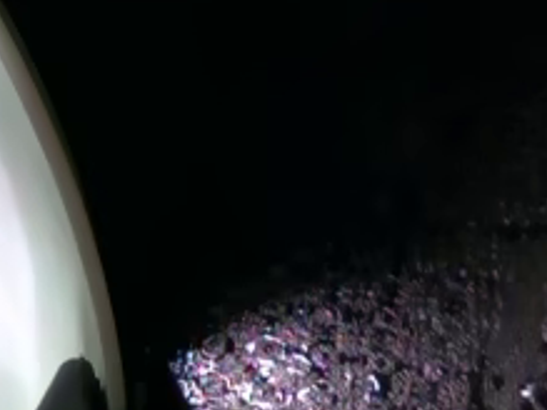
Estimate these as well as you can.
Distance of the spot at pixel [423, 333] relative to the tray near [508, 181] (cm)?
The distance is about 2.1 centimetres.
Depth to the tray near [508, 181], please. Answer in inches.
3.5 inches.
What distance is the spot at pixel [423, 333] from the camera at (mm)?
98 millimetres.
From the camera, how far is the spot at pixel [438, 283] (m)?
The spot at pixel [438, 283] sits about 0.095 metres away.
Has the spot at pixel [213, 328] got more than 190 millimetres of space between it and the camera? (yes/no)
No
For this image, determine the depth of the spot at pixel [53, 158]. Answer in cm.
Close to 9.2 centimetres.
